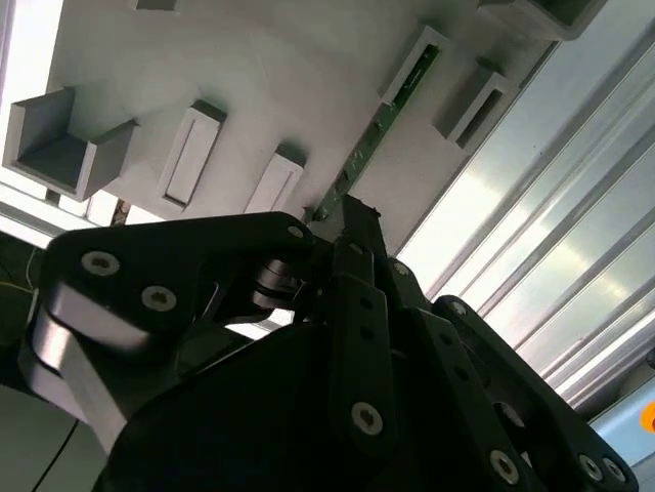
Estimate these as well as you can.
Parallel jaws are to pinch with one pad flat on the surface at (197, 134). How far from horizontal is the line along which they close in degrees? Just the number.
83
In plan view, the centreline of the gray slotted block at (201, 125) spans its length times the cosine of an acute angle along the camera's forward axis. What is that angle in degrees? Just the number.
31
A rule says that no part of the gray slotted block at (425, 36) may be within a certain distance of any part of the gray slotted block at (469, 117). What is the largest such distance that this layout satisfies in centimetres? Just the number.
2
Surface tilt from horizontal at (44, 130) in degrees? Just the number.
87
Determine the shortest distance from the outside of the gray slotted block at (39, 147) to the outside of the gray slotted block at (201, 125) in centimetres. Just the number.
2
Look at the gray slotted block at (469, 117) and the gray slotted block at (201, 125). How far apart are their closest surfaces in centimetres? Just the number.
10
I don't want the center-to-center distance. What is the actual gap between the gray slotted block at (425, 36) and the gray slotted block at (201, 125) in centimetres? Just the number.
8
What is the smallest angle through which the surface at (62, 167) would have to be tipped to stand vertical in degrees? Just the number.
9
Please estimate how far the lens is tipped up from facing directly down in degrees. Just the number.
29
